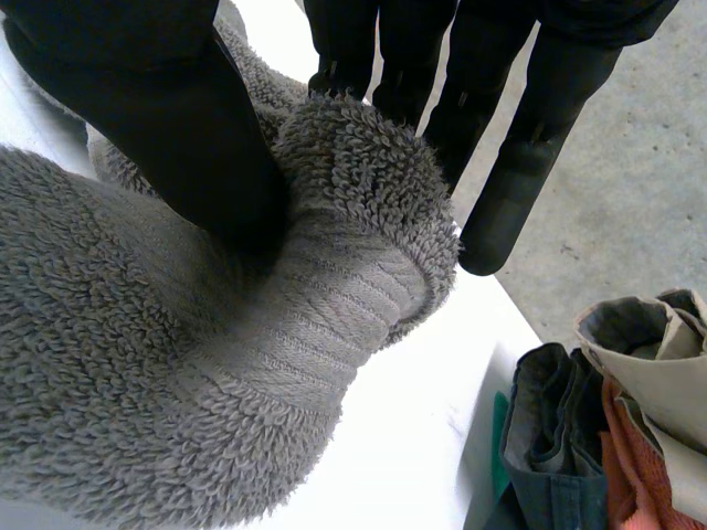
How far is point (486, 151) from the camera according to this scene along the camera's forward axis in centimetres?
63.2

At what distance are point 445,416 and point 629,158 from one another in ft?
1.49

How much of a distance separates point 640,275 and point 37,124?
0.67 meters

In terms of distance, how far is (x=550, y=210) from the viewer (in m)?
0.62

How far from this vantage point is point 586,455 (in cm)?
24.9

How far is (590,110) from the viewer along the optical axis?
567mm

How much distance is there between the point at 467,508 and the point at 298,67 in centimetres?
47.1

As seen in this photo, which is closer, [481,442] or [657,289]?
[481,442]

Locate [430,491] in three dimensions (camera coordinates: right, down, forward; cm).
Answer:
(4.8, 13.9, 26.0)

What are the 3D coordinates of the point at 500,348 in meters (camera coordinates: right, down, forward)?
(0.173, 0.100, 0.497)

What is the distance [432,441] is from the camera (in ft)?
0.95

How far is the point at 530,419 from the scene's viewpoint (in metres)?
0.31

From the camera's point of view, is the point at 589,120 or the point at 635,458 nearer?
the point at 635,458

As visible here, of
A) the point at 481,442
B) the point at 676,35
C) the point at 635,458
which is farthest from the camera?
the point at 676,35

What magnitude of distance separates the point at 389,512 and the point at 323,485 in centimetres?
4.8

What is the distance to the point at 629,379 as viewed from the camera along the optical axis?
245 mm

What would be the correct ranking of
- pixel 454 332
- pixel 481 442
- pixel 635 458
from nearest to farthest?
1. pixel 635 458
2. pixel 481 442
3. pixel 454 332

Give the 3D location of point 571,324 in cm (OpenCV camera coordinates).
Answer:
(32.8, 9.3, 63.9)

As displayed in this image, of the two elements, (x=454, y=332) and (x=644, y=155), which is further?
(x=644, y=155)

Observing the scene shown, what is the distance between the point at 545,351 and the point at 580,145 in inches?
13.28

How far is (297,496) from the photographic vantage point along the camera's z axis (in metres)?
0.19

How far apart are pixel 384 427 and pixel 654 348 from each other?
217mm

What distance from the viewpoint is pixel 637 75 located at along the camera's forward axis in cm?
53.8
